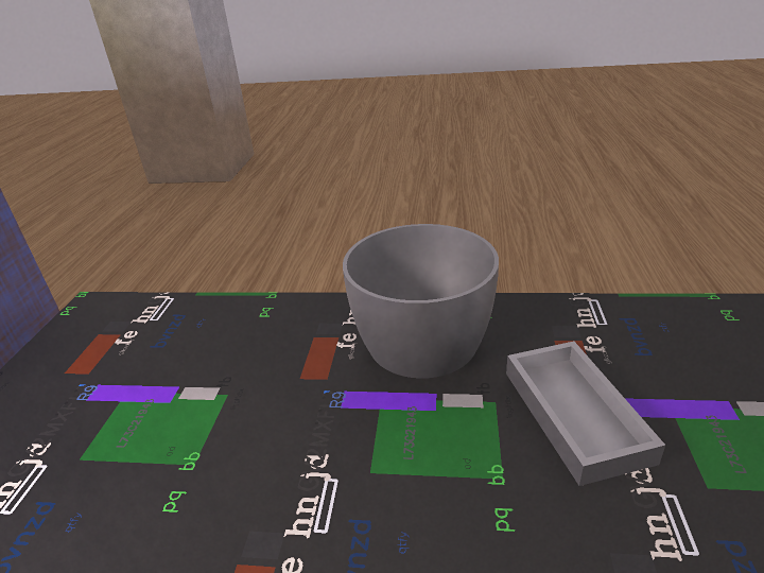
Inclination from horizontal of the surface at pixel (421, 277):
78°
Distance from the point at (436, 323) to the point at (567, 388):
10.8 centimeters
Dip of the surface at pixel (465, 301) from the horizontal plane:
90°
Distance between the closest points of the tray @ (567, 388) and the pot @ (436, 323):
2.4 centimeters
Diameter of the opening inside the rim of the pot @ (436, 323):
11.1 centimeters
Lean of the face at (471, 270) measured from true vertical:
6°
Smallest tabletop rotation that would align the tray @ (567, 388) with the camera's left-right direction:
77°
